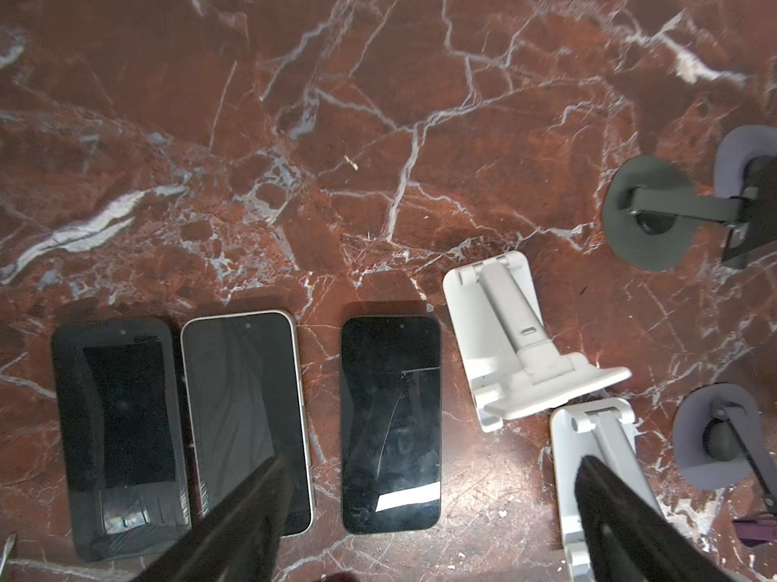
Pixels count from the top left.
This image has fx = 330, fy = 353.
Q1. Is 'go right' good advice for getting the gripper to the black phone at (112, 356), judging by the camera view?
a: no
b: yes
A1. a: no

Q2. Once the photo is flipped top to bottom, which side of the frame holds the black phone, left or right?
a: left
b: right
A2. a: left

